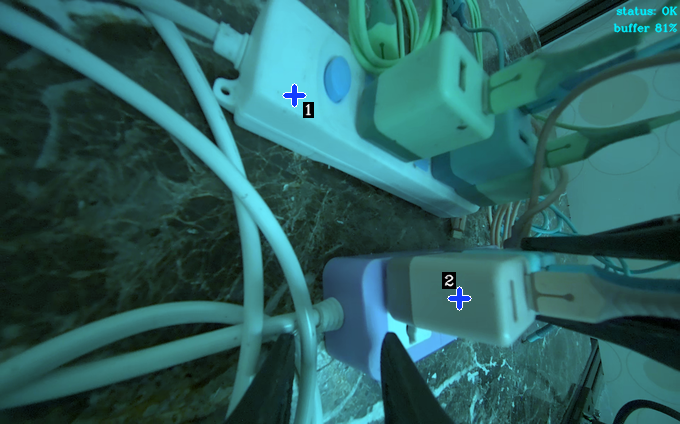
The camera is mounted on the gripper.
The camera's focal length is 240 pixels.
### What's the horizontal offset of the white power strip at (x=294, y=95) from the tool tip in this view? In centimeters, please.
left by 1.6cm

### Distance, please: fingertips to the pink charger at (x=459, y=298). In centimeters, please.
5.1cm

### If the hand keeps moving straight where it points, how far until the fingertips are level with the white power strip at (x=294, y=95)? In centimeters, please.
4.3cm

